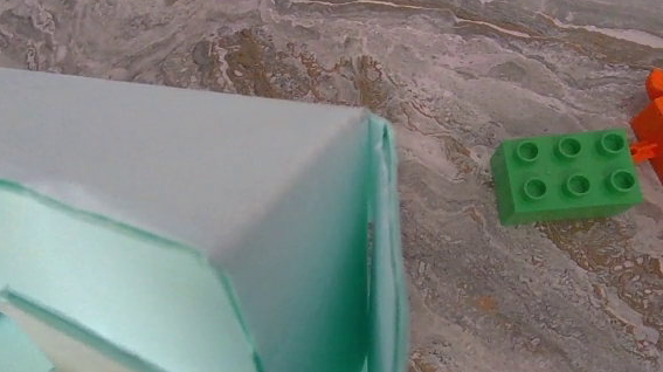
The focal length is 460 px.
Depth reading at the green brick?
182 mm
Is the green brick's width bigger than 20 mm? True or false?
true
